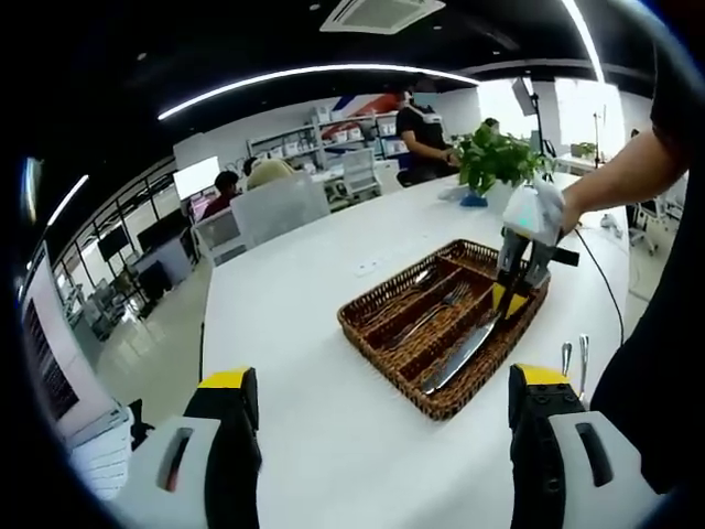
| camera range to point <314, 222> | 109.1 cm |
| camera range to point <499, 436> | 20.3 cm |
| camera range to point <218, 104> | 270.7 cm |
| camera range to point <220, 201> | 175.4 cm |
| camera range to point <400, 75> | 374.6 cm |
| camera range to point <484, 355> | 31.3 cm |
